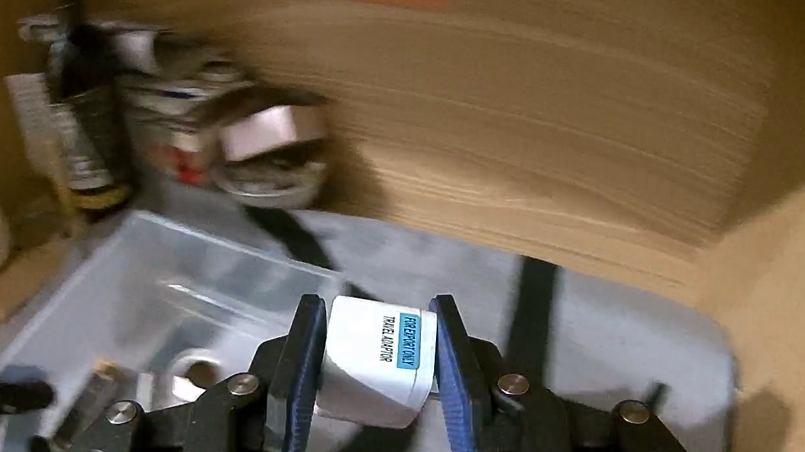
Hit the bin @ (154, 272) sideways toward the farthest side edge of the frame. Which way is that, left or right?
Right
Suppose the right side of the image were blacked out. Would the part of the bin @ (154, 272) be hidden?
No
